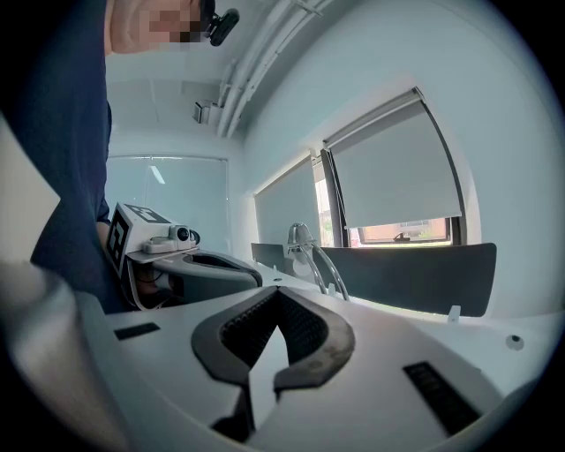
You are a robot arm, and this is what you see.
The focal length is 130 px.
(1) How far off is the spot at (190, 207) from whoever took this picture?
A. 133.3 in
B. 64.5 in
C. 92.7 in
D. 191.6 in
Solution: B
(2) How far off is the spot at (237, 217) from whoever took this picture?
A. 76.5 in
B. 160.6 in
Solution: A
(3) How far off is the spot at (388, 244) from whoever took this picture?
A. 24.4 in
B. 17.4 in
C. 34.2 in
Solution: C
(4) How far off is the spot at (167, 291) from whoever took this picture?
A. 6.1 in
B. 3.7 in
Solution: B
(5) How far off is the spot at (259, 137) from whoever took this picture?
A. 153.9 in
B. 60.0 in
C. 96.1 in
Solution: B
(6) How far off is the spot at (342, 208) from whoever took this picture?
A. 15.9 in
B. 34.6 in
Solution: B
